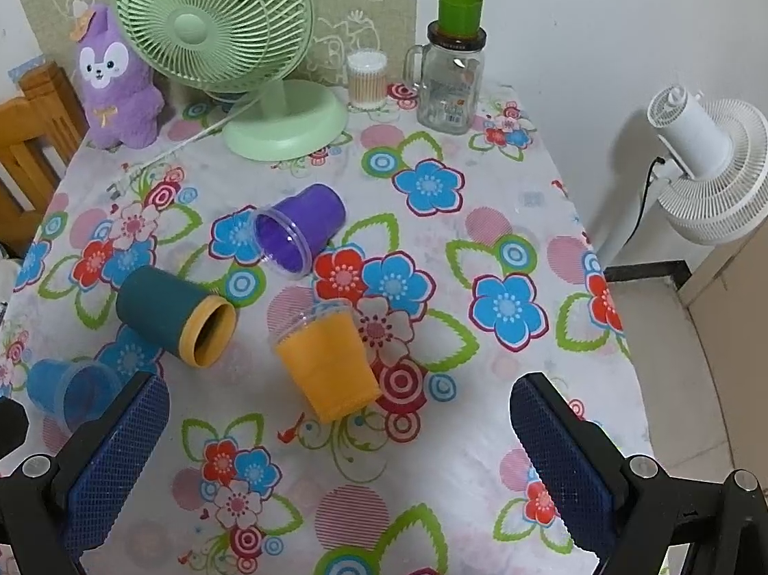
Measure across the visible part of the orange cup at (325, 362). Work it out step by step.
True span ≈ 6.1 cm
Edges: (294, 380), (362, 343)
Span in pixels = √((362 - 294)² + (380 - 343)²) = 77 px
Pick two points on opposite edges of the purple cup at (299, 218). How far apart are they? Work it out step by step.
True span ≈ 9.5 cm
Edges: (270, 260), (323, 184)
Span in pixels = √((323 - 270)² + (260 - 184)²) = 93 px
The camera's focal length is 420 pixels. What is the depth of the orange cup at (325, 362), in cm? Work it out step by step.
Depth = focal length · true span / span in pixels = 420 · 6.1 / 77 = 33.3 cm
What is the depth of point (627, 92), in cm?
61.0
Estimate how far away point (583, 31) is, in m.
0.526
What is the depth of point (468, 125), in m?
0.523
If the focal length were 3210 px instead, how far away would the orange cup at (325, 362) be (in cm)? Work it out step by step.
Depth = focal length · true span / span in pixels = 3210 · 6.1 / 77 = 254.3 cm
